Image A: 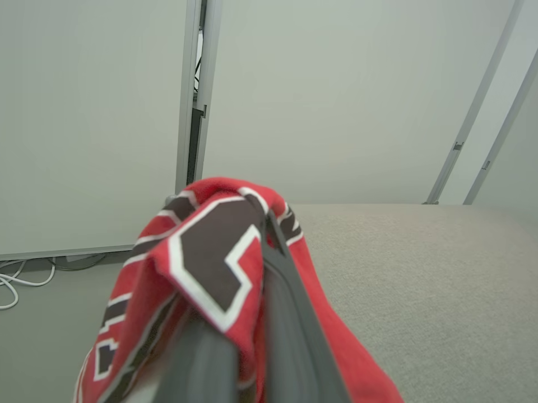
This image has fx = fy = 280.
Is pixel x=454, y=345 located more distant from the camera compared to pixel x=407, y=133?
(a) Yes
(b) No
b
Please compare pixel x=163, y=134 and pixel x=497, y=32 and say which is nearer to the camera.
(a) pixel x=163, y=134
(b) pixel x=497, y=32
a
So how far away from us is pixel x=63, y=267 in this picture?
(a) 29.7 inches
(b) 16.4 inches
a
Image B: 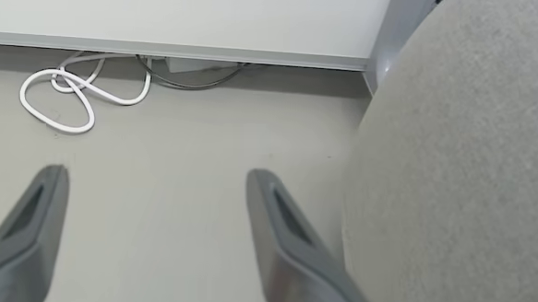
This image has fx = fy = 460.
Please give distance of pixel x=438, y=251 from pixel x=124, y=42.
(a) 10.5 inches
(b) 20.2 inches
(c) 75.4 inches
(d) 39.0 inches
b
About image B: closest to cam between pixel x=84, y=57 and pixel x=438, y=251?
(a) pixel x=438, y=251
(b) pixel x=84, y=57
a
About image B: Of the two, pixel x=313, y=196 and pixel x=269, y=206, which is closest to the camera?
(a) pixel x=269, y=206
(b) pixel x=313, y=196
a
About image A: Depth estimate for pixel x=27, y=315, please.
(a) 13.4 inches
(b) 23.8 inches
b
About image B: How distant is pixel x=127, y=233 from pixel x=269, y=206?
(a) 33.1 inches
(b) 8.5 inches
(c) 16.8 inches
c
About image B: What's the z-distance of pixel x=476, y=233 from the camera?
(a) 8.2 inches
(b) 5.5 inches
a
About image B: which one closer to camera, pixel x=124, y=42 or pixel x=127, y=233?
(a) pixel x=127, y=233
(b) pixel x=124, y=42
a
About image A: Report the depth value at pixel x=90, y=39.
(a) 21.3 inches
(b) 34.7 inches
a
